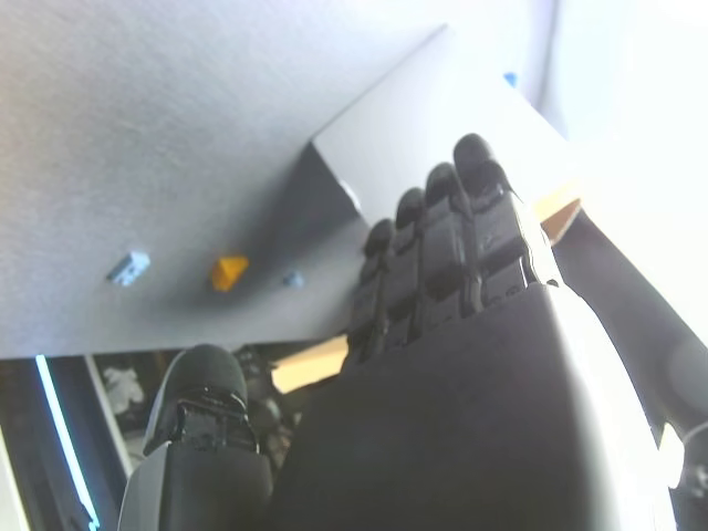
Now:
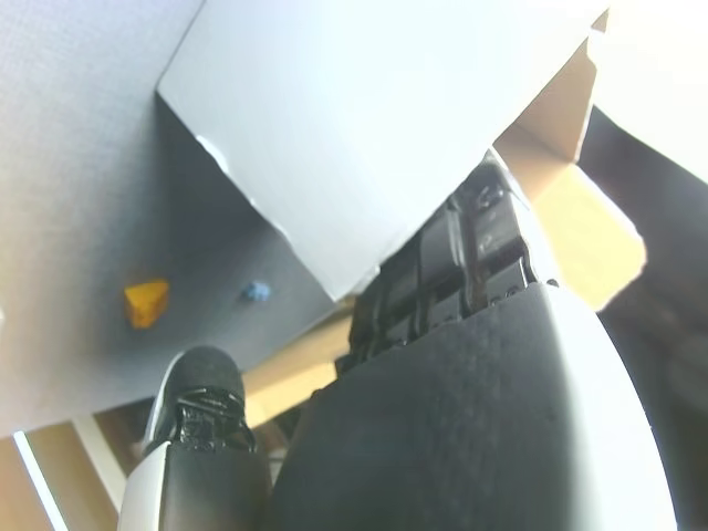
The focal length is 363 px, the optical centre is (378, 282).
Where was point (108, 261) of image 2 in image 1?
[224, 237]
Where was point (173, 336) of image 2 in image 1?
[225, 302]
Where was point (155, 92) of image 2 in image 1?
[309, 142]
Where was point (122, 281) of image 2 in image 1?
[220, 253]
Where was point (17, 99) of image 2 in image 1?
[240, 133]
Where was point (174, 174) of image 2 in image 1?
[292, 189]
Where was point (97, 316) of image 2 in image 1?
[193, 275]
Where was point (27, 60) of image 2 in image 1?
[257, 114]
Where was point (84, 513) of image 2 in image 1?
[88, 441]
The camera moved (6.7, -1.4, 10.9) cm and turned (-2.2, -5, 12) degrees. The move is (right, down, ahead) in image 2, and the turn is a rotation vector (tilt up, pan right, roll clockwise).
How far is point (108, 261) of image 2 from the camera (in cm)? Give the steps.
Same point in image 1: (224, 237)
Lens distortion: small
With the camera's turn undone = (224, 237) rotated by (2.2, 5, -12) degrees = (252, 253)
Shift in x = 252 - 108 = 144 px
Pixels from centre = 252 - 378 = -126 px
Depth = (focal length · move right - pixels from centre · move ahead) / shift = (363 · 6.7 - (-126) · 10.9) / 144 = (2432.1 - (-1373.4)) / 144 = 3805.5 / 144 = 26.4 cm
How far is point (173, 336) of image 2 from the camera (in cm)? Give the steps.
Same point in image 1: (225, 302)
Lens distortion: small
With the camera's turn undone = (225, 302) rotated by (2.2, 5, -12) degrees = (267, 315)
Shift in x = 267 - 173 = 94 px
Pixels from centre = 267 - 378 = -111 px
Depth = (focal length · move right - pixels from centre · move ahead) / shift = (363 · 6.7 - (-111) · 10.9) / 94 = (2432.1 - (-1209.9)) / 94 = 3642 / 94 = 38.7 cm
